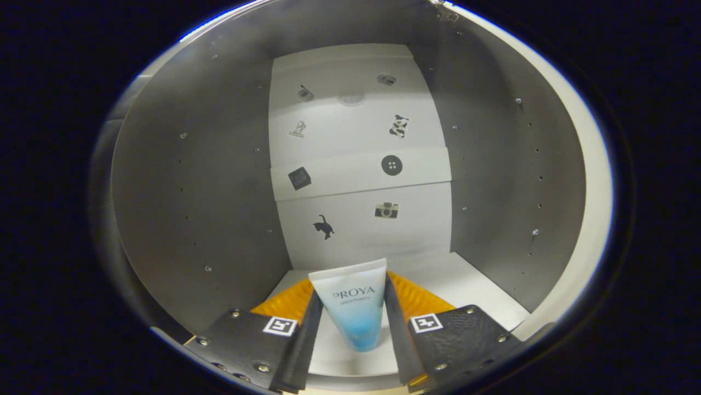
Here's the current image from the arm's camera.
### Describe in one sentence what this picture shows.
A fisheye view shows a gripper with a white-and-blue squeeze tube between its fingers, inside a grey-walled enclosure whose white back surface has small dark pictures on it.

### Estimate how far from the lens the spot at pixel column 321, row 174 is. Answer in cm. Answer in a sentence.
The depth is 31.1 cm.

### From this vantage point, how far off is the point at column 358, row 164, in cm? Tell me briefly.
30.8 cm, roughly.

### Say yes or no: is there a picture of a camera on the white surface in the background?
Yes, there is.

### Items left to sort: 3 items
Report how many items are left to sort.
3 items

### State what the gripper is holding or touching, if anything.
The gripper is holding a white-and-blue squeeze tube.

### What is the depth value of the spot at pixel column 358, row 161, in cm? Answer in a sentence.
The camera is 30.8 cm from the spot at pixel column 358, row 161.

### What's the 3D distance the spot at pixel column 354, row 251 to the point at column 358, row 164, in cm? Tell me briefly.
Straight line: 18.2 cm.

